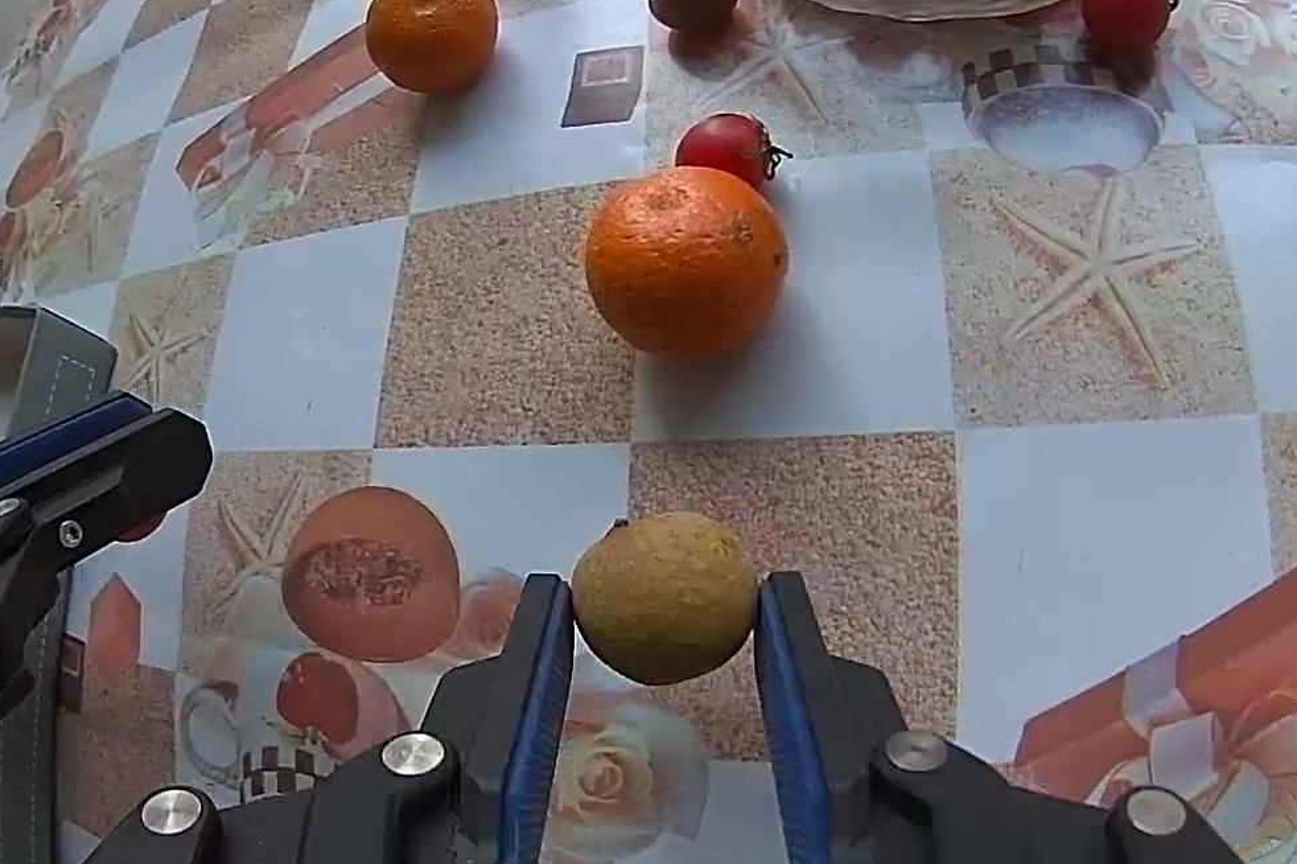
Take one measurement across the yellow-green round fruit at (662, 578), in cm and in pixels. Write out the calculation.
Actual size ≈ 2.6 cm
Endpoints: (650, 515), (683, 683)
Size in pixels = sqrt((683 - 650)^2 + (683 - 515)^2) = 171 px
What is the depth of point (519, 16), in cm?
21.6
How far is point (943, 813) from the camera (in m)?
0.066
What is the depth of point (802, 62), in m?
0.184
